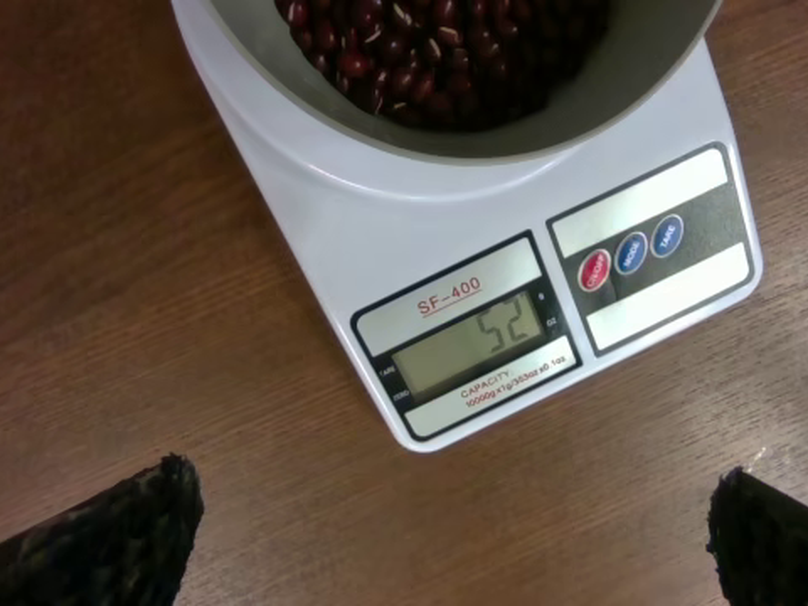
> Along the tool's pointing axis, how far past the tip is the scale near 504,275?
about 10.3 centimeters
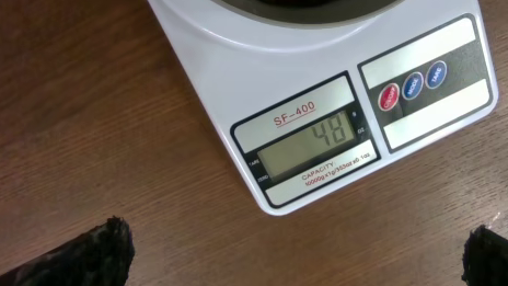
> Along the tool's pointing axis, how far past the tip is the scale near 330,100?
about 10.3 centimeters
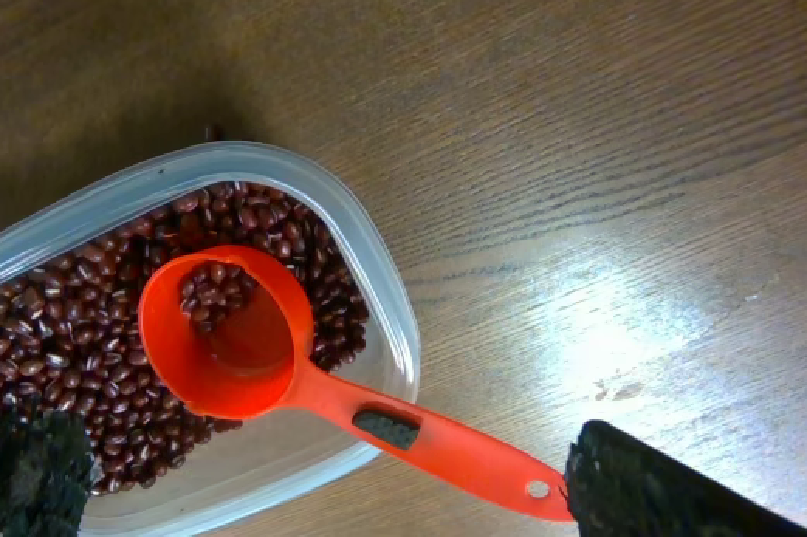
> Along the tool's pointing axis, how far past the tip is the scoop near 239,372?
about 7.8 centimeters
